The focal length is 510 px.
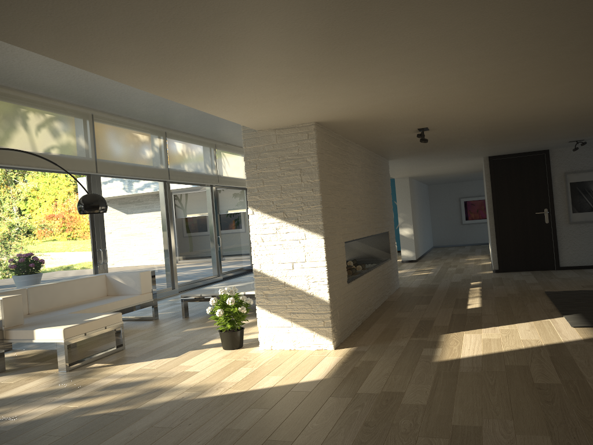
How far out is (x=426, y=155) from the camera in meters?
7.68

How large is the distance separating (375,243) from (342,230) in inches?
104

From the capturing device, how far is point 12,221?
6.25m

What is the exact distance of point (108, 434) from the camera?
9.49 feet

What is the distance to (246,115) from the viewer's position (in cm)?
391

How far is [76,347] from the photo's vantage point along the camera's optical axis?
5387 mm

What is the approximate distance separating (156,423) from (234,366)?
1148 mm

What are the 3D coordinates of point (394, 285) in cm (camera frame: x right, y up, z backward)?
(141, -100, -742)

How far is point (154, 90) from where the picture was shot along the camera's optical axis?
3033 millimetres

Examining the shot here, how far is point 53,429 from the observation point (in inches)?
120

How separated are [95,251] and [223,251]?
4.31 m

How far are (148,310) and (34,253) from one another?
1850 millimetres

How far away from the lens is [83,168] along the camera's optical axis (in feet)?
24.1

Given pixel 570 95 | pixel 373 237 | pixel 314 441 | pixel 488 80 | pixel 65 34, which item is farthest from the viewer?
pixel 373 237

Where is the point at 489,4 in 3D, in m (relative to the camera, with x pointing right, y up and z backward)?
(0.82, 0.90, -2.18)

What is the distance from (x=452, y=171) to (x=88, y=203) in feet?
27.0

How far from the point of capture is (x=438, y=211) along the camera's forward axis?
52.1 ft

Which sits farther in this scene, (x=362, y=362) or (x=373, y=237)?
(x=373, y=237)

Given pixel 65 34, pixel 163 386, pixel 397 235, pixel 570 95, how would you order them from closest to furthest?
1. pixel 65 34
2. pixel 163 386
3. pixel 570 95
4. pixel 397 235

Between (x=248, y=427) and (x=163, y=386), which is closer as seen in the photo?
(x=248, y=427)

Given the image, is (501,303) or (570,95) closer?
(570,95)

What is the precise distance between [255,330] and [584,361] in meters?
3.12

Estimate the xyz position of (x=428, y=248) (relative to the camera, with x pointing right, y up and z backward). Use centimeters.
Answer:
(371, -91, -1447)
